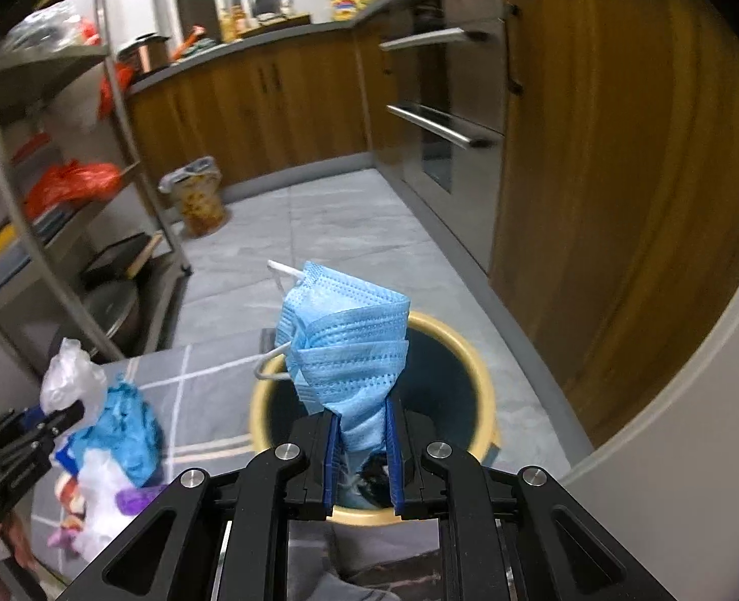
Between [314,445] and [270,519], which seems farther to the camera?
[314,445]

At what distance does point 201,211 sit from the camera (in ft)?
3.761

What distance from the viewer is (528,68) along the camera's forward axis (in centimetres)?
31.1

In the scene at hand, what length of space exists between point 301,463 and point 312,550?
29.2 cm

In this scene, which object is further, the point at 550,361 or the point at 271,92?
the point at 271,92

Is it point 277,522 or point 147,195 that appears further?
point 147,195

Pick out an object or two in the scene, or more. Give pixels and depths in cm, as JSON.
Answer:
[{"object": "blue face mask", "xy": [349, 345], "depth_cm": 10.5}, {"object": "yellow-rimmed bin", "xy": [481, 381], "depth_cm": 30.7}]

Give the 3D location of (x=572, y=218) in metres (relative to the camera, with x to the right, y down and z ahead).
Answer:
(0.276, -0.115, 0.351)

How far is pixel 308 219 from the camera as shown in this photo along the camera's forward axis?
1182 millimetres

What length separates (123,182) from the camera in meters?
0.585

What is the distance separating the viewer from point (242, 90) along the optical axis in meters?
1.082

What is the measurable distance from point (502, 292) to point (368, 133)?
1.152 m

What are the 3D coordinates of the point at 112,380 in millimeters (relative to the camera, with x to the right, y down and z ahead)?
(-448, 133, 395)

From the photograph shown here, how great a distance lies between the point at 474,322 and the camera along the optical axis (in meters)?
0.714

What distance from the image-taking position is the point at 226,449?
12.09 inches

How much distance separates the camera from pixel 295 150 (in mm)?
1355

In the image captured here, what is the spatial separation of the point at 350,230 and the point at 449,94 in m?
0.609

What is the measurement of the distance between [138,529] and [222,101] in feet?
5.061
